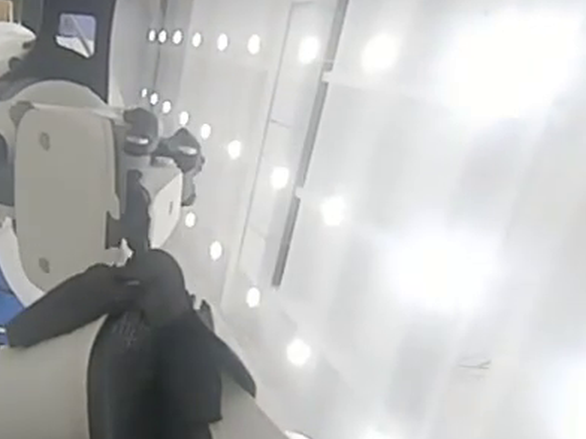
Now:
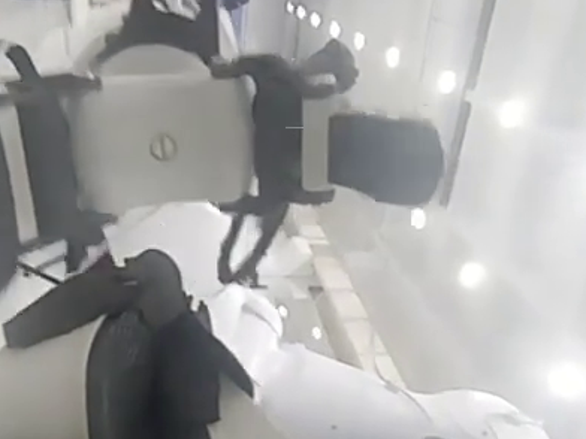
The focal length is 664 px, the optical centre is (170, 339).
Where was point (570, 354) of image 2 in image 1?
[380, 427]
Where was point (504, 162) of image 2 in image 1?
[327, 252]
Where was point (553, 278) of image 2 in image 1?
[367, 355]
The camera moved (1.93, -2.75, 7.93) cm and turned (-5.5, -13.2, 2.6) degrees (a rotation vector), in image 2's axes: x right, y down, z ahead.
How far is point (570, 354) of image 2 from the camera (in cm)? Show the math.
Match in image 1: (380, 427)
Lens distortion: small
Without the rotation = (380, 427) rotated by (5.5, 13.2, -2.6) degrees = (565, 354)
Shift in x = 565 - 570 = -5 px, too small to triangulate
Estimated depth ≈ 506.1 cm
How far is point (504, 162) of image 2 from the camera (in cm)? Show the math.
Match in image 1: (327, 252)
Lens distortion: small
Without the rotation = (327, 252) rotated by (5.5, 13.2, -2.6) degrees = (500, 164)
Shift in x = 500 - 504 = -4 px, too small to triangulate
Estimated depth ≈ 550.6 cm
